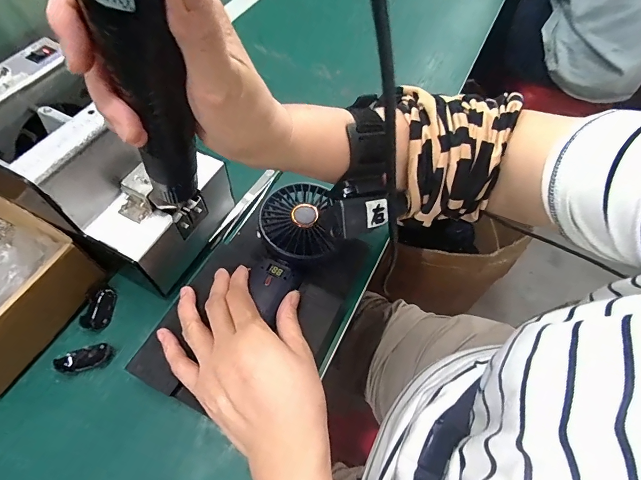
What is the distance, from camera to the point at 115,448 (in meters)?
0.305

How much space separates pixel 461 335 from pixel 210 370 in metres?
0.388

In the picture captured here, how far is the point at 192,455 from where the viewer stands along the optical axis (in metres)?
0.299

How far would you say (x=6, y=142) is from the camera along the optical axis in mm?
296

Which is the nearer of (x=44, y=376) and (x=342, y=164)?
(x=342, y=164)

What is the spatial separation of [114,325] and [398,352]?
15.20 inches

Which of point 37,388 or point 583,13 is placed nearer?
point 37,388

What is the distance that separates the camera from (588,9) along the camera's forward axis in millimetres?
845

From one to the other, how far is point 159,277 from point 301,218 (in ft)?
0.495

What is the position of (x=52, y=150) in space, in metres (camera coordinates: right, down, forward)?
(-0.194, -0.065, 0.259)

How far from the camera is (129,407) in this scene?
317 millimetres

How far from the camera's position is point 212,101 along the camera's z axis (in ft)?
0.574

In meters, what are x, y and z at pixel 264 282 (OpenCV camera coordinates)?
(-0.050, 0.038, 0.318)

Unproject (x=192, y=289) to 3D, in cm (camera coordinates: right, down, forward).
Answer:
(-11.6, 4.5, 32.3)

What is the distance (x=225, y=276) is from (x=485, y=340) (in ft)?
1.289

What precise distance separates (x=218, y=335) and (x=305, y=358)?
0.069m

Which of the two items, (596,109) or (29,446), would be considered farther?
(596,109)

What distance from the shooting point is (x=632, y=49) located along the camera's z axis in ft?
2.775

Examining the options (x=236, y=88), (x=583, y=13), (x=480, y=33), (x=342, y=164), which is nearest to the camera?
(x=236, y=88)

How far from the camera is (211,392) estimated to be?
0.264 m

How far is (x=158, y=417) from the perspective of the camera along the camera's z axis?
0.314 m

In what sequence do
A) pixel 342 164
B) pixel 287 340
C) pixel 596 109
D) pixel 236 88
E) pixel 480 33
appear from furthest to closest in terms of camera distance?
pixel 596 109, pixel 480 33, pixel 287 340, pixel 342 164, pixel 236 88

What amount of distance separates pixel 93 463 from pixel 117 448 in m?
0.020
